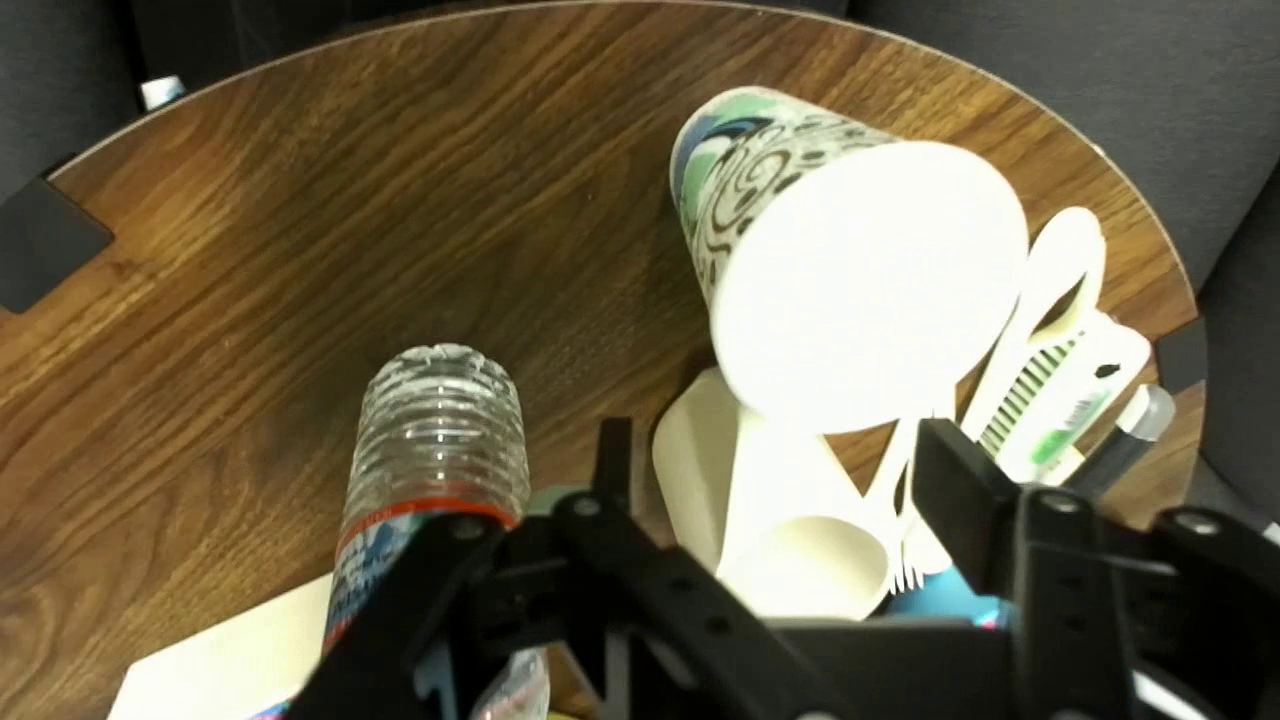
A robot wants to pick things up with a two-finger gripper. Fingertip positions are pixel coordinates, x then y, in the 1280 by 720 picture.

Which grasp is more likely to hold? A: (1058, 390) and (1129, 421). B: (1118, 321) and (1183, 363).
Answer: A

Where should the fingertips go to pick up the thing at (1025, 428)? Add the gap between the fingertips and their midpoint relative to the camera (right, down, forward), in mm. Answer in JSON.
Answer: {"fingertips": [[1024, 472], [1153, 345]], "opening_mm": 86, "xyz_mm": [219, 23, 365]}

